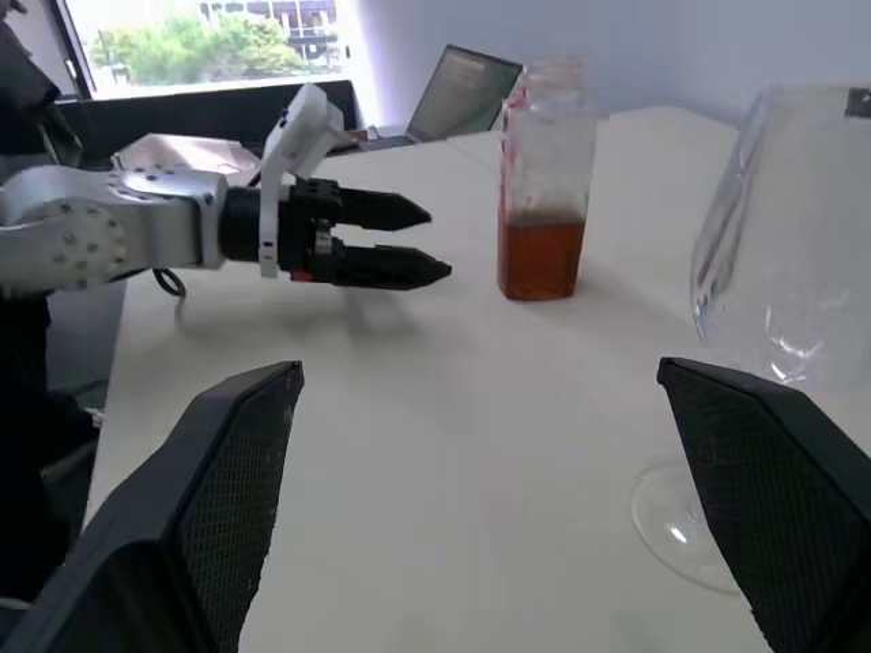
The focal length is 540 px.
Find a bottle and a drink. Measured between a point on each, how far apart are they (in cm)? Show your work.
Bottle: at (549, 123), depth ≈ 34.0 cm
Drink: at (539, 241), depth ≈ 38.9 cm
Difference across the image ≈ 6.8 cm
Depth difference = 38.9 − 34.0 = 4.9 cm
Straight-line distance = √(difference across the image² + depth difference²) = √(6.8² + 4.9²) = 8.4 cm
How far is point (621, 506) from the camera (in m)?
0.254
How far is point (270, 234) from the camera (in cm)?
34.7
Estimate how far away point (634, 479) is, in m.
0.267
